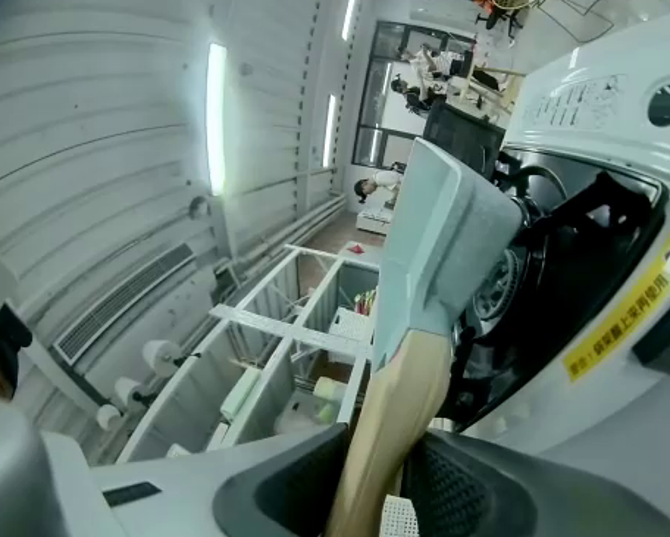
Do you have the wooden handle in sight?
Yes.
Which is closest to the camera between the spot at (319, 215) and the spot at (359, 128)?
Of the spot at (319, 215) and the spot at (359, 128), the camera is closer to the spot at (319, 215).
